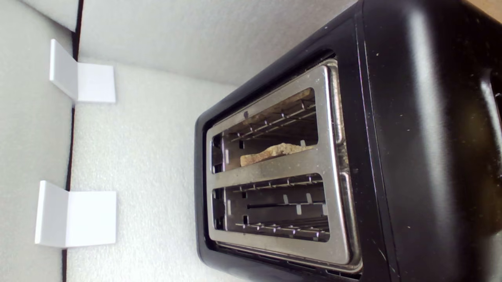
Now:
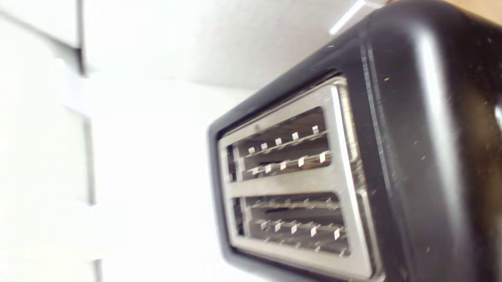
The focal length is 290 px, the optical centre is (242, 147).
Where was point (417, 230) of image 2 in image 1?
[399, 204]
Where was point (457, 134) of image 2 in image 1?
[443, 104]
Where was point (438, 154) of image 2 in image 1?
[423, 125]
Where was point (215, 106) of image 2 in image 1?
[207, 102]
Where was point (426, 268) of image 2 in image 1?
[406, 244]
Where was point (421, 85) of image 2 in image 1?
[410, 57]
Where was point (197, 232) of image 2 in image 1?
[175, 225]
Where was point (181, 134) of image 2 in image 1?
[169, 125]
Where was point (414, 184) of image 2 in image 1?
[397, 158]
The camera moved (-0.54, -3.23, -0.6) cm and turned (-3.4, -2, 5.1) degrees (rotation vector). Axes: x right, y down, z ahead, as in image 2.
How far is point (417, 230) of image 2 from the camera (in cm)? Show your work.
In image 1: (399, 204)
Lens distortion: small
With the camera's turn undone = (399, 204) rotated by (3.4, 2, -5.1) degrees = (415, 173)
Shift in y = 173 - 230 = -57 px
Pixels from centre = 173 - 147 = 26 px
Depth = (focal length * move down - pixels from centre * move ahead) / shift = (290 * (-3.23) - 26 * (-0.6)) / (-57) = (-936.7 - (-15.6)) / (-57) = -921.1 / (-57) = 16.2 cm
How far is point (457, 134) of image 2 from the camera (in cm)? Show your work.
In image 1: (443, 104)
Lens distortion: small
With the camera's turn undone = (443, 104) rotated by (3.4, 2, -5.1) degrees = (455, 66)
Shift in y = 66 - 134 = -68 px
Pixels from centre = 66 - 147 = -81 px
Depth = (focal length * move down - pixels from centre * move ahead) / shift = (290 * (-3.23) - (-81) * (-0.6)) / (-68) = (-936.7 - 48.6) / (-68) = -985.3 / (-68) = 14.5 cm
